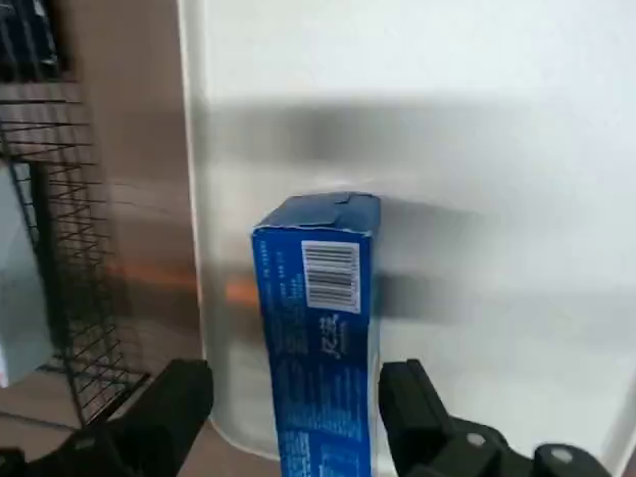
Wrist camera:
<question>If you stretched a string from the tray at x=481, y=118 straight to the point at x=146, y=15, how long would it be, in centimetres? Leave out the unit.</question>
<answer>18.6</answer>
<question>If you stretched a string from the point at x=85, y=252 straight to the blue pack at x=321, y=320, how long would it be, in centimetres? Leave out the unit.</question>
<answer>20.0</answer>
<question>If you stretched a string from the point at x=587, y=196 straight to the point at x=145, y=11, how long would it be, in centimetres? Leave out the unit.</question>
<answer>24.8</answer>
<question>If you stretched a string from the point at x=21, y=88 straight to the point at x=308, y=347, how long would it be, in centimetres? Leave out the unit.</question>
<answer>24.3</answer>
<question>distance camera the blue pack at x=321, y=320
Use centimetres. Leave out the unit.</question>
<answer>18.3</answer>
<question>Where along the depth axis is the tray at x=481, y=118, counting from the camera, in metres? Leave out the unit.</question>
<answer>0.189</answer>
